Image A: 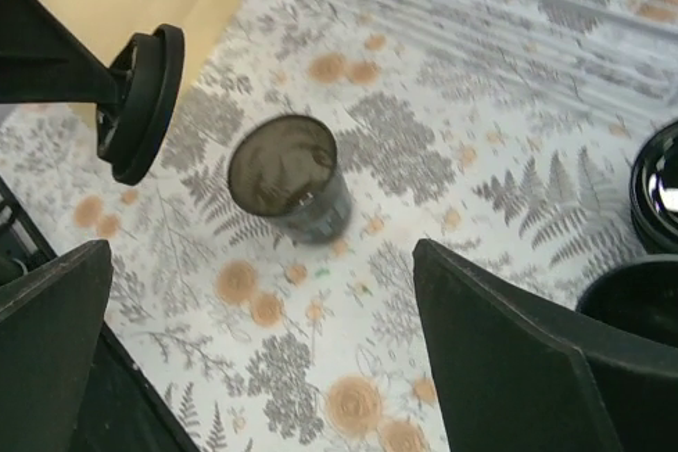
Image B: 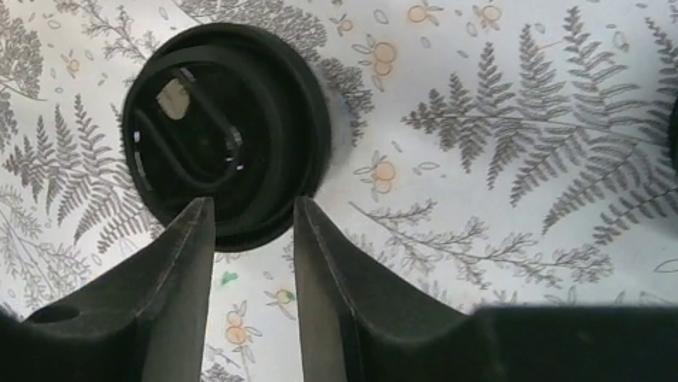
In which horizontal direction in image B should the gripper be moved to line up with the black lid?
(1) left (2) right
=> (1) left
